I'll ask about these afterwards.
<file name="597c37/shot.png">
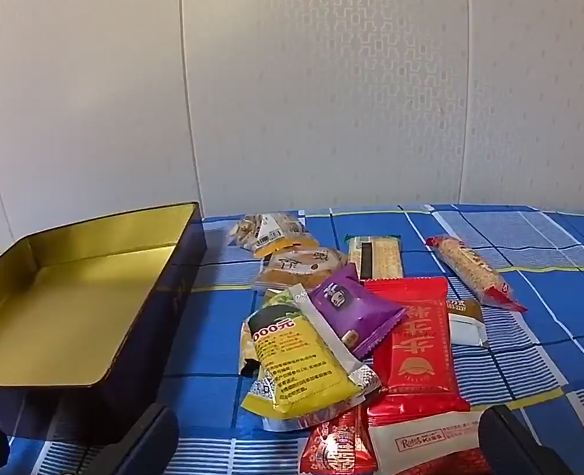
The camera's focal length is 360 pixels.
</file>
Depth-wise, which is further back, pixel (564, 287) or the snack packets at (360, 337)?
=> pixel (564, 287)
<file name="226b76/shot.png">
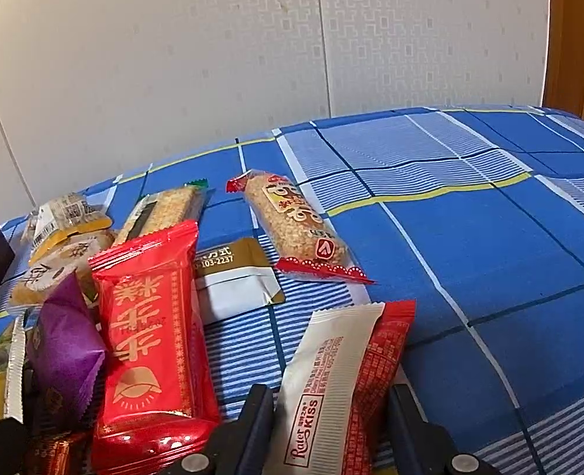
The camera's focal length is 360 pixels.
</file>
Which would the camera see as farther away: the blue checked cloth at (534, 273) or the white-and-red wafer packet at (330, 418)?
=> the blue checked cloth
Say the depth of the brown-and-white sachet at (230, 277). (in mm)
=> roughly 172 mm
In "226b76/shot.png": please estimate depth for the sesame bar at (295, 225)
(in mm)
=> roughly 177 mm
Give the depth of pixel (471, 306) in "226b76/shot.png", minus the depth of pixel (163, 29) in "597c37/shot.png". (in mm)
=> -270 mm
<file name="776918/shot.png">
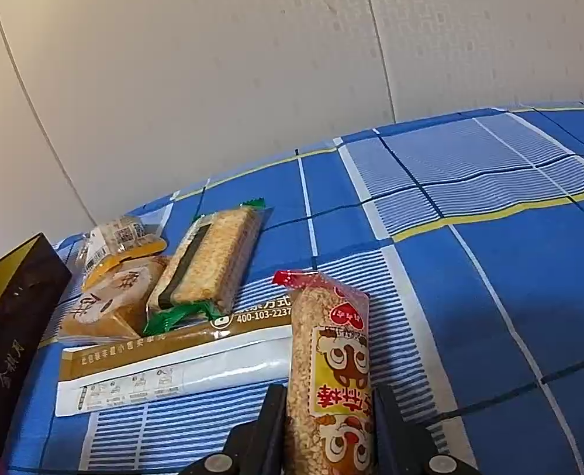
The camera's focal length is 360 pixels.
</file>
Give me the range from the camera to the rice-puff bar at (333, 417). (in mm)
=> roughly 95 mm
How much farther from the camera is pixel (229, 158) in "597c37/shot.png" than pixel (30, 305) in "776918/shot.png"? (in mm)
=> 254 mm
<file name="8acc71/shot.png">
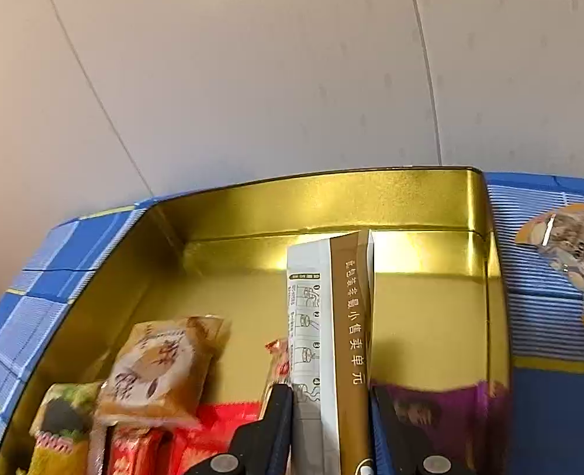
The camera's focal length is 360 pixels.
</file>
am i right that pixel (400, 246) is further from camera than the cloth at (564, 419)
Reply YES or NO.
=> YES
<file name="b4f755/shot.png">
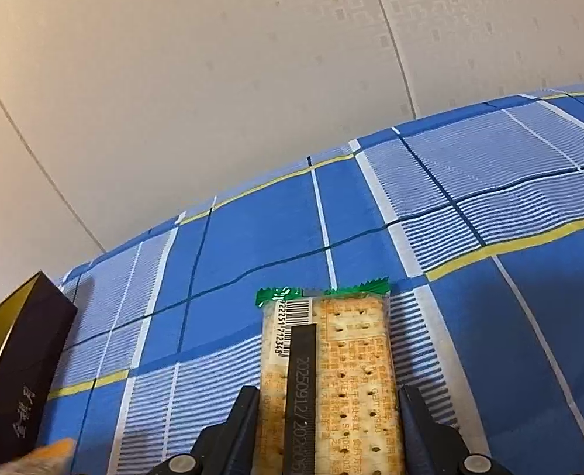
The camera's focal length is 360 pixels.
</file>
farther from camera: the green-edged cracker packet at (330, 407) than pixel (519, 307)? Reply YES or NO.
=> NO
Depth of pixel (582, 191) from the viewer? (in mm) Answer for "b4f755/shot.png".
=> roughly 158 mm
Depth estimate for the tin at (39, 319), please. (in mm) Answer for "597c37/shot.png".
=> roughly 301 mm
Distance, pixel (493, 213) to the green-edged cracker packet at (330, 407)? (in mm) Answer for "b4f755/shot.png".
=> roughly 139 mm
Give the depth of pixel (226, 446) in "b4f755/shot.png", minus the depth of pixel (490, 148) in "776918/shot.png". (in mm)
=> -177 mm
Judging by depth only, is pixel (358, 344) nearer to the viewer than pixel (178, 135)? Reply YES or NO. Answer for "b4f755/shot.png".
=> YES
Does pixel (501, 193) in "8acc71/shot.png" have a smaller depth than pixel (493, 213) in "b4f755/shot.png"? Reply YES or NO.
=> NO
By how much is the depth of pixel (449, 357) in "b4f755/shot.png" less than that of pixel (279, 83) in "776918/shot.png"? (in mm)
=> 238 mm
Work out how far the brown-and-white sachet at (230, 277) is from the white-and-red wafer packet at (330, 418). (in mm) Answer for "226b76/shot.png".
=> roughly 89 mm
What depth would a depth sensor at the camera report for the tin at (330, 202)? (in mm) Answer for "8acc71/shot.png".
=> roughly 255 mm
